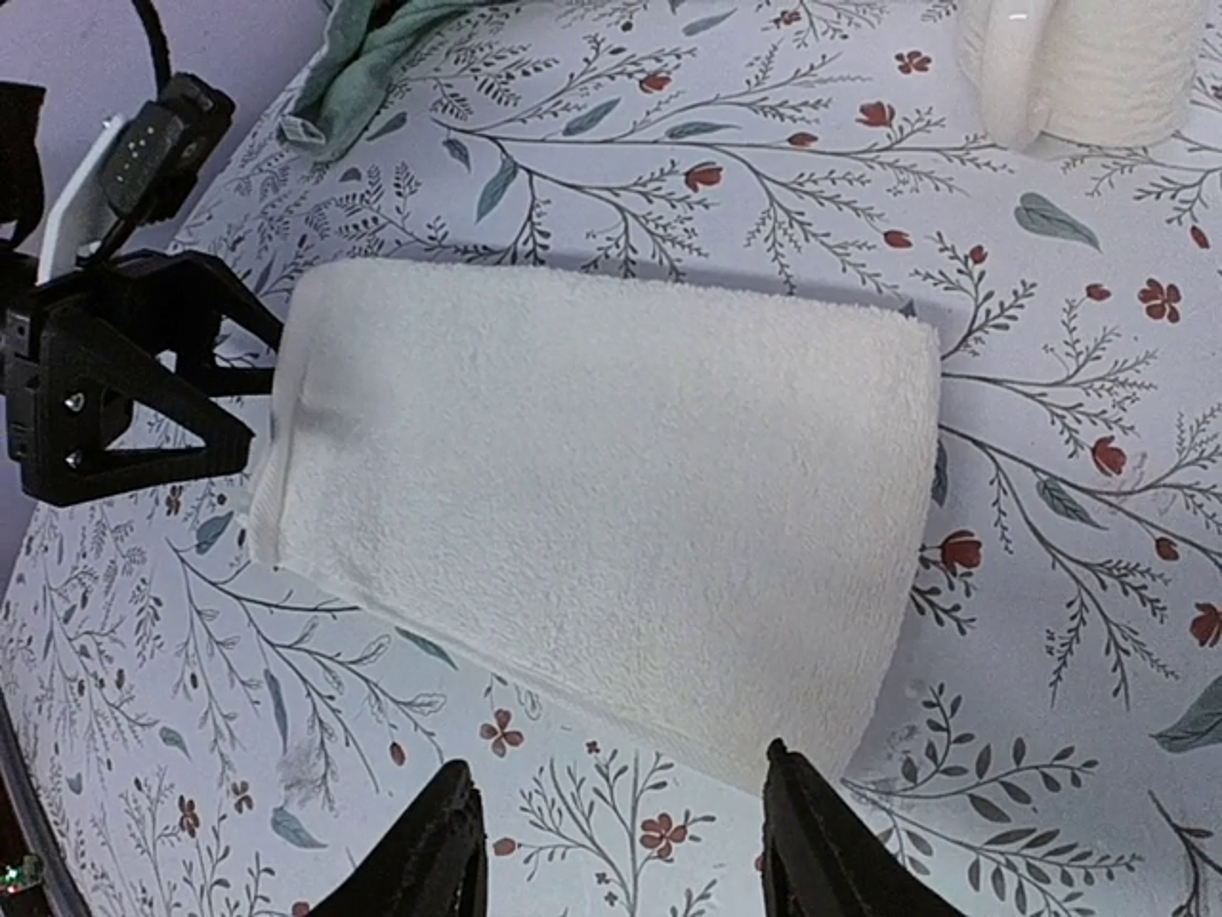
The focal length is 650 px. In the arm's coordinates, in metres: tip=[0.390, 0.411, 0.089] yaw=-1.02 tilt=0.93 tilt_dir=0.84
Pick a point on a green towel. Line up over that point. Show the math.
Green towel: at (340, 94)
Where the gripper would land: (715, 765)
Error right in the picture ≈ -0.205 m
Error up in the picture ≈ 0.377 m
Picture right, in the arm's axes = (cos(yaw), sin(yaw)) = (cos(-1.02), sin(-1.02)) = (0.523, -0.852)
Picture up, in the arm's axes = (-sin(yaw), cos(yaw)) = (0.852, 0.523)
Move = error right × picture right + error up × picture up = -0.205 × (0.523, -0.852) + 0.377 × (0.852, 0.523) = (0.214, 0.372) m
Target = tip + move = (0.390, 0.411) + (0.214, 0.372) = (0.604, 0.783) m
Distance to move = √(0.214² + 0.372²) = 0.429 m
Lined up already (within 0.02 m)? 0.429 ≥ 0.02, so no
